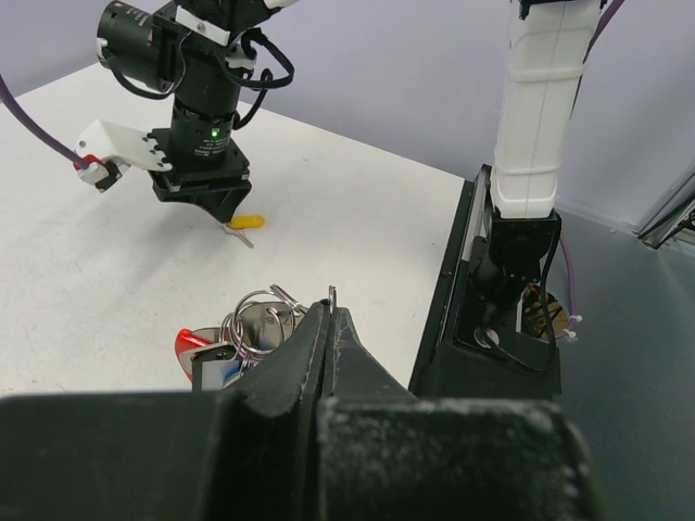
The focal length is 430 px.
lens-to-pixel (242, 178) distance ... 45.4 cm
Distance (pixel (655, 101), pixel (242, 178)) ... 57.9 cm
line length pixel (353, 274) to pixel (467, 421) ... 49.5 cm
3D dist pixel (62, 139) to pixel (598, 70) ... 76.7 cm
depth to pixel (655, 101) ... 59.3 cm
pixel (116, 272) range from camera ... 46.3 cm
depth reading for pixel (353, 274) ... 52.7 cm
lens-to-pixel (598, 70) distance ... 59.3 cm
